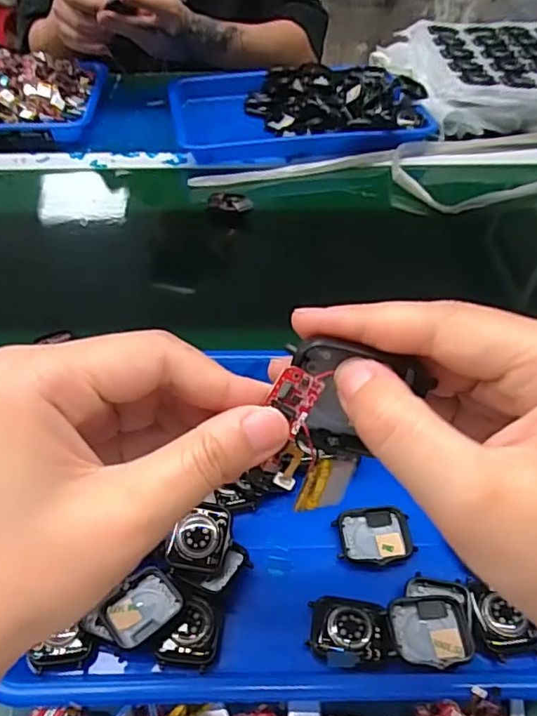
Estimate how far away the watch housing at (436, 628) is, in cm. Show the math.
Edge pixels: (391, 633), (470, 633)
Actual span ≈ 4.3 cm
Span in pixels = 470 - 391 = 79 px
Focal length ≈ 550 px
Distance = focal length * actual span / span in pixels = 550 * 4.3 / 79 = 29.9 cm
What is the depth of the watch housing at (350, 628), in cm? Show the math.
Edge pixels: (307, 643), (393, 643)
Actual span ≈ 4.8 cm
Span in pixels = 393 - 307 = 86 px
Distance = focal length * actual span / span in pixels = 550 * 4.8 / 86 = 30.7 cm
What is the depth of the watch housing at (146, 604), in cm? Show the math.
Edge pixels: (110, 634), (174, 584)
Actual span ≈ 4.7 cm
Span in pixels = sqrt((174 - 110)^2 + (634 - 584)^2) = 81 px
Distance = focal length * actual span / span in pixels = 550 * 4.7 / 81 = 31.9 cm
